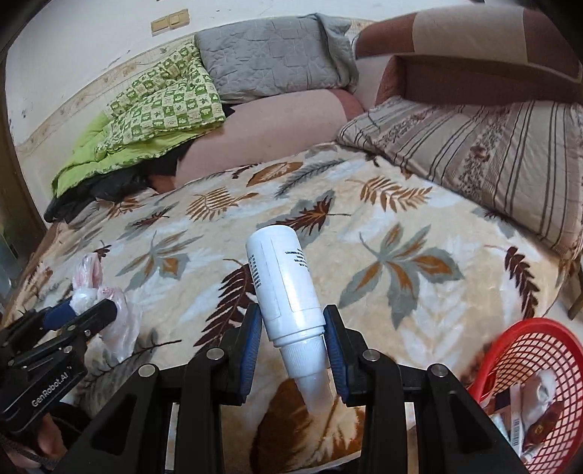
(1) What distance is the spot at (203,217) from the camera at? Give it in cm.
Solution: Roughly 43.2 centimetres from the viewpoint.
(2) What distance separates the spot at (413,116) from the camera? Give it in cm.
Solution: That's 54.3 centimetres.
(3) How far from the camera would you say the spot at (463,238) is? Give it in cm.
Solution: Approximately 26.0 centimetres.
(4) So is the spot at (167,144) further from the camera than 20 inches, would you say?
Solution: Yes
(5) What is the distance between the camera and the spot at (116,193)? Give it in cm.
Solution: Around 55.1 centimetres.
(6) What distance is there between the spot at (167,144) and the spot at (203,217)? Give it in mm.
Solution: I get 380 millimetres.
